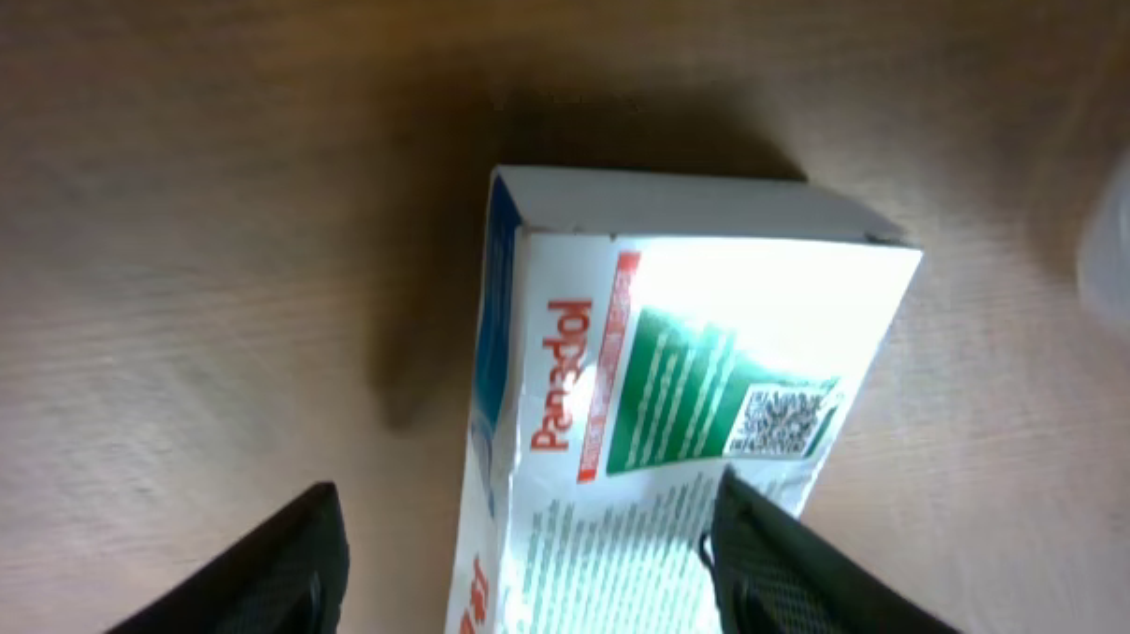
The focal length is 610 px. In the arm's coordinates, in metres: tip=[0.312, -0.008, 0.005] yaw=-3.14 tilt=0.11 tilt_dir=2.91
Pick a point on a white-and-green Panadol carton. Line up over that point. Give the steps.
White-and-green Panadol carton: at (691, 296)
Spot straight below the gripper: (528, 513)
Error right in the image ≈ 0.018 m
Error up in the image ≈ 0.041 m
Image right, in the arm's axes = (cos(yaw), sin(yaw)) = (cos(-3.14), sin(-3.14)) = (-1.000, -0.002)
Image up, in the arm's axes = (-sin(yaw), cos(yaw)) = (0.002, -1.000)
Move = error right × image right + error up × image up = 0.018 × (-1.000, -0.002) + 0.041 × (0.002, -1.000) = (-0.018, -0.041) m
New position = tip + move = (0.312, -0.008) + (-0.018, -0.041) = (0.294, -0.049) m
Length of the move = √((-0.018)² + (-0.041)²) = 0.045 m
Lined up already (within 0.02 m)? 0.045 ≥ 0.02, so no
